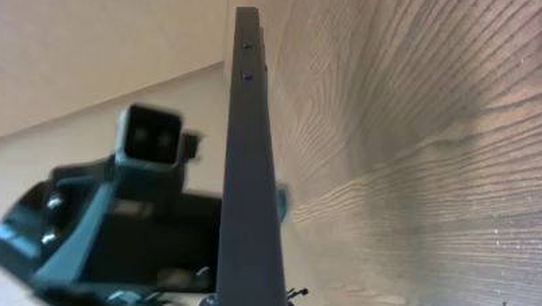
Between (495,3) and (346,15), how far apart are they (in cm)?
17.2

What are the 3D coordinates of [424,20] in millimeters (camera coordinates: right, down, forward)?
(107, -92, 307)

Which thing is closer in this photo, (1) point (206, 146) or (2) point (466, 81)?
(2) point (466, 81)

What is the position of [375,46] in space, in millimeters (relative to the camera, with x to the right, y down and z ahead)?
(90, -91, 377)

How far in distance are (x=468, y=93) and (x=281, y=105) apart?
431 mm

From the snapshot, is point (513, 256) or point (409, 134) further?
point (409, 134)

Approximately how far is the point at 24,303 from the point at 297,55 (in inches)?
32.95

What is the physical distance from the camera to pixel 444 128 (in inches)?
13.14

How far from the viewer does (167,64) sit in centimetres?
91.9

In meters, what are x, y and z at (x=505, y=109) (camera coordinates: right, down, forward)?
(0.144, -0.026, 0.271)

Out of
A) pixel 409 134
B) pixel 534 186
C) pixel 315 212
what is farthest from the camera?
pixel 315 212

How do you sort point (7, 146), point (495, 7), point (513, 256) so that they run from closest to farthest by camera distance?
point (495, 7) < point (513, 256) < point (7, 146)

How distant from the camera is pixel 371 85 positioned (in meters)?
0.411

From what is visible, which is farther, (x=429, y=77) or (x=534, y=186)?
(x=429, y=77)

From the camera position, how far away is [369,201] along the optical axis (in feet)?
1.723

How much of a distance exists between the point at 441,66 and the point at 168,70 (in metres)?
0.738

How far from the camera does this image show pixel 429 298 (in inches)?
18.76

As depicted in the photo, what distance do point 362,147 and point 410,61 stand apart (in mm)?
159

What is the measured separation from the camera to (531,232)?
0.952 ft

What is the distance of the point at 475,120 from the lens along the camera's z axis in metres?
0.299

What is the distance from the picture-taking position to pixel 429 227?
16.28 inches

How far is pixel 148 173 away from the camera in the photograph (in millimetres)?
302

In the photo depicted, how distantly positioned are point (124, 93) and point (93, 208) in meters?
0.815
